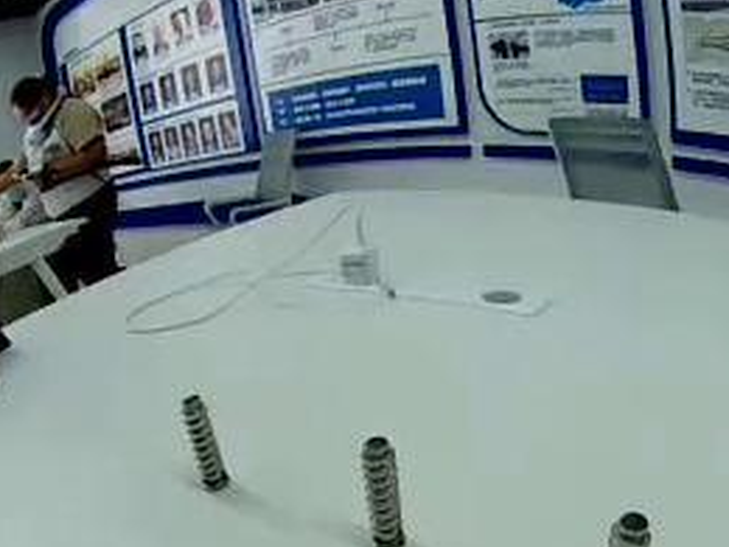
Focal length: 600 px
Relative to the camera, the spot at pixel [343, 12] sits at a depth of 2.59 meters.
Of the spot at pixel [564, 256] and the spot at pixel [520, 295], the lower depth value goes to the spot at pixel [520, 295].
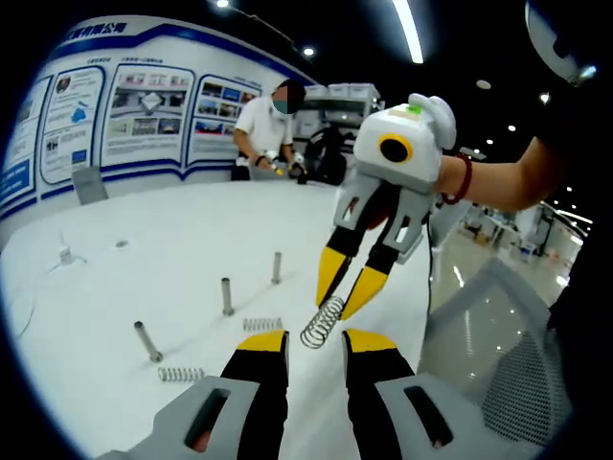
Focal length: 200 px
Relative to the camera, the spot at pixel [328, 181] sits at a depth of 2.49 meters.
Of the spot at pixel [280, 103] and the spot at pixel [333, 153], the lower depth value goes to the spot at pixel [280, 103].
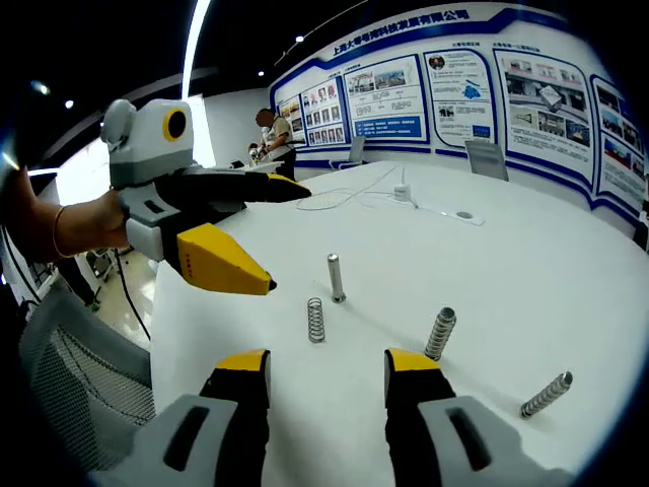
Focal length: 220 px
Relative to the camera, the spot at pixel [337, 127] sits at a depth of 2.84 meters.
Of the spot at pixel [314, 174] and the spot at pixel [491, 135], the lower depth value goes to the spot at pixel [491, 135].
